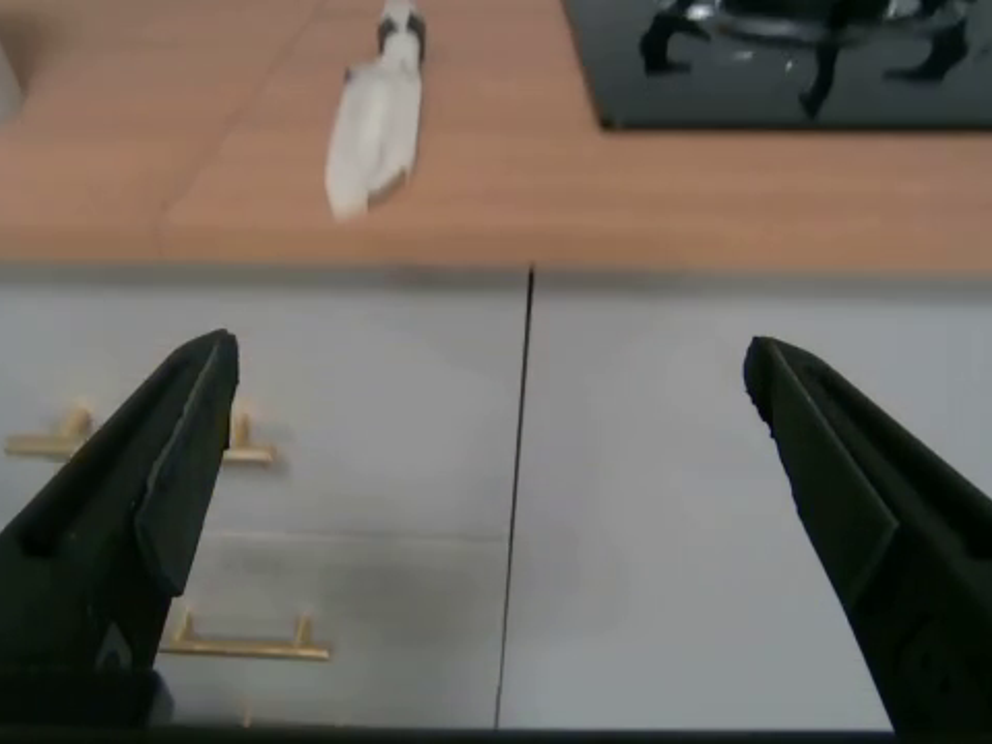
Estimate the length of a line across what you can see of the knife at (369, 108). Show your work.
Physical size ≈ 4.0 cm
Endpoints: (339, 103), (419, 117)
Size in pixels = √((419 − 339)² + (117 − 103)²) = 81 px
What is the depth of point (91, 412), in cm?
37.8
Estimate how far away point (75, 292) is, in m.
0.31
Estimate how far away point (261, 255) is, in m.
0.28
